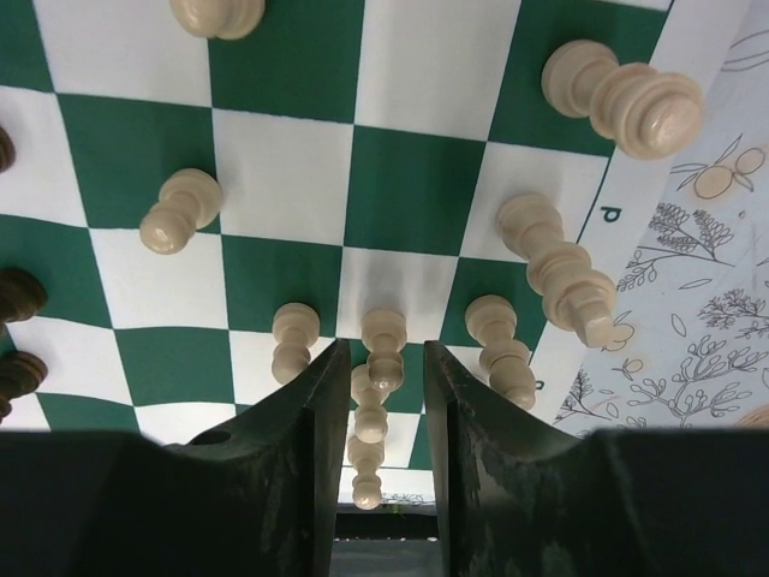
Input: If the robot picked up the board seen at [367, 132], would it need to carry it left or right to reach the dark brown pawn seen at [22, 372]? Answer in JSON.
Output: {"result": "left"}
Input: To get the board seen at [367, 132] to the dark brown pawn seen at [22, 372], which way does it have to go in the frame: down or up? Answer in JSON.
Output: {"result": "down"}
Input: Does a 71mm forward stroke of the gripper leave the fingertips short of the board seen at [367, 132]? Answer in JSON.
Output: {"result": false}
